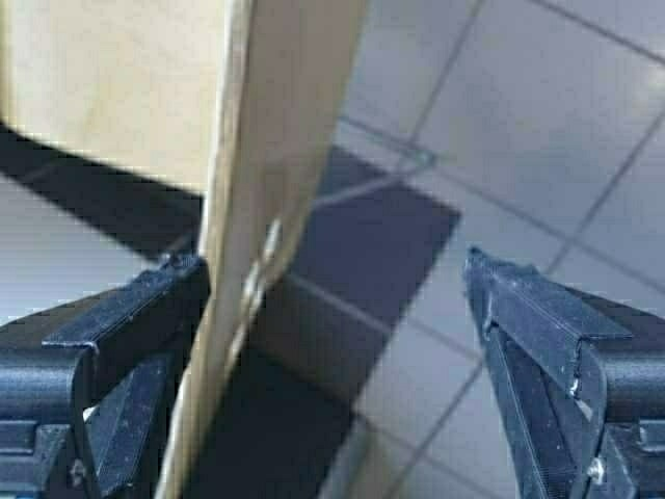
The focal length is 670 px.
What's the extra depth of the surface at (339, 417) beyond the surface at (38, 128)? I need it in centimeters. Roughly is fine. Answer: Around 59 cm, I think.
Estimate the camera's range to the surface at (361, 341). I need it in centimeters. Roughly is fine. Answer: Around 122 cm.
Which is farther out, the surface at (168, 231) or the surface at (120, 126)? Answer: The surface at (168, 231) is further away.
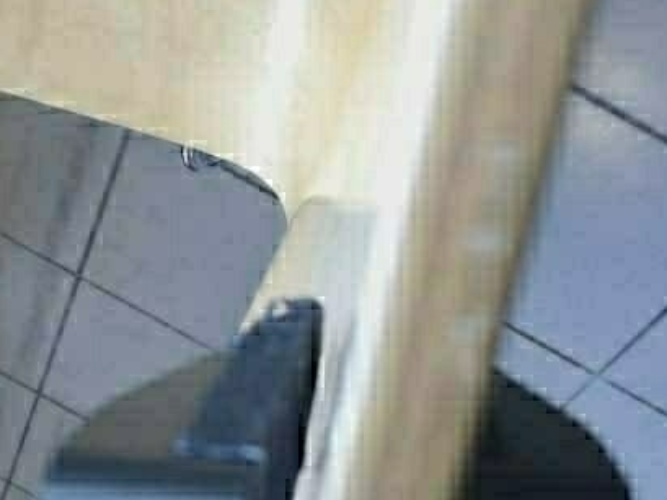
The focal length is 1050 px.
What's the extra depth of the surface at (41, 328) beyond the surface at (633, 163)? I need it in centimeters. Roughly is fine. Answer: Around 36 cm, I think.
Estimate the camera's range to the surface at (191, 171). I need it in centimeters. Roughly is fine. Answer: Around 108 cm.
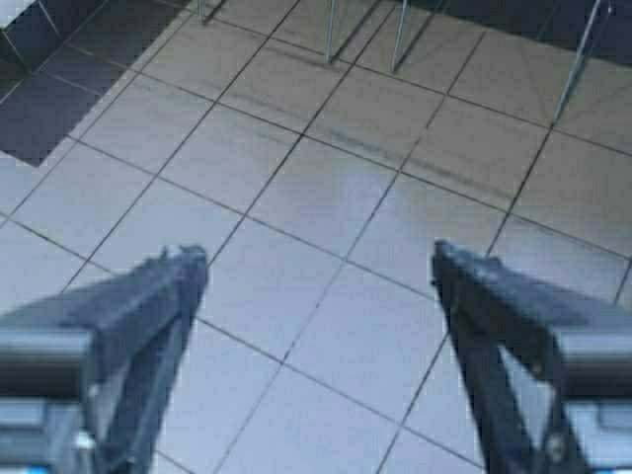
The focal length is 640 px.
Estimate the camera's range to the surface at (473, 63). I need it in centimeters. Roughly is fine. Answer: Around 171 cm.
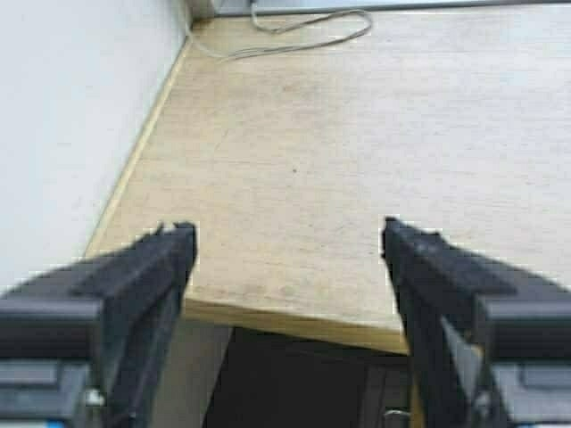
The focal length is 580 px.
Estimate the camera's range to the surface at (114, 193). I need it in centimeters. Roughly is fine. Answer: Around 75 cm.
